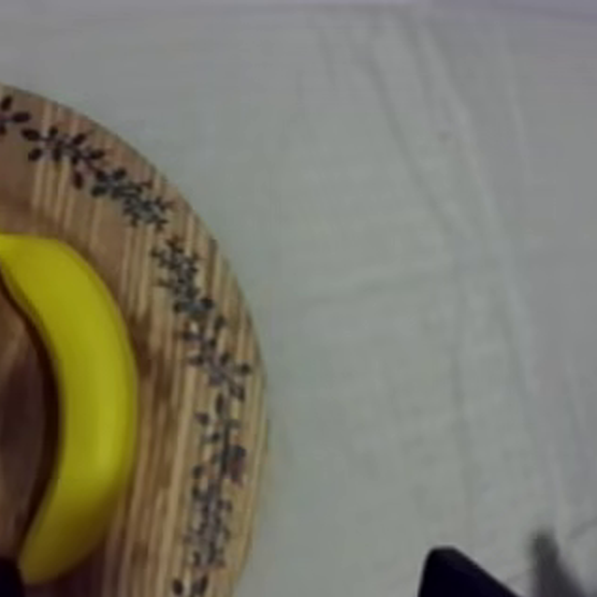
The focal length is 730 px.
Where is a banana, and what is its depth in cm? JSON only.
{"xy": [60, 294], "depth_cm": 29.9}
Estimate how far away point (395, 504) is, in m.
0.354
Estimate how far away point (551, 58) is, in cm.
44.4
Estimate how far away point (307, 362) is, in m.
0.354
